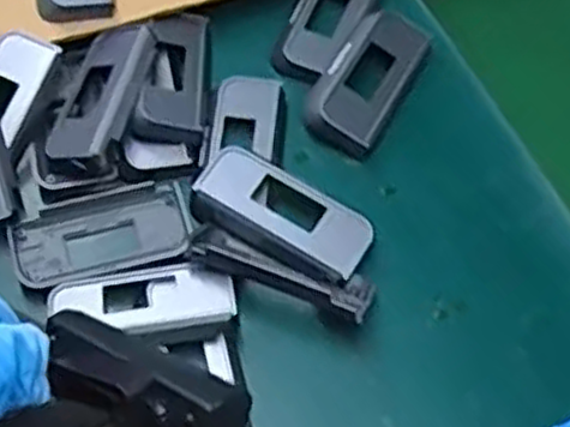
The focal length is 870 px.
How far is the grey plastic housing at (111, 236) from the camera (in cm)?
37.3
